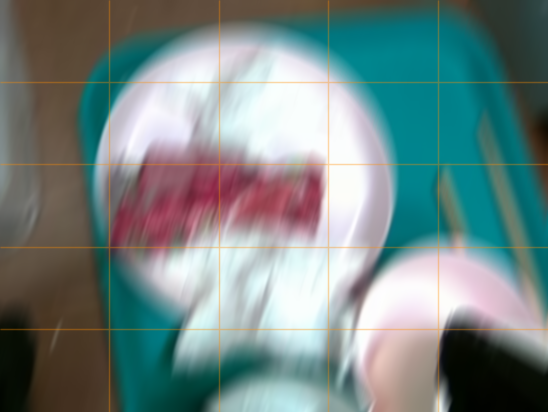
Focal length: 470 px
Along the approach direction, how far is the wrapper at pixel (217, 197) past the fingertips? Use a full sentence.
For the fingertips to be even with the wrapper at pixel (217, 197), the arm must advance 162 millimetres.
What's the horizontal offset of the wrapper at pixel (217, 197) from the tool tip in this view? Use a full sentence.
The off-center distance of the wrapper at pixel (217, 197) from the gripper centerline is 12 millimetres left.
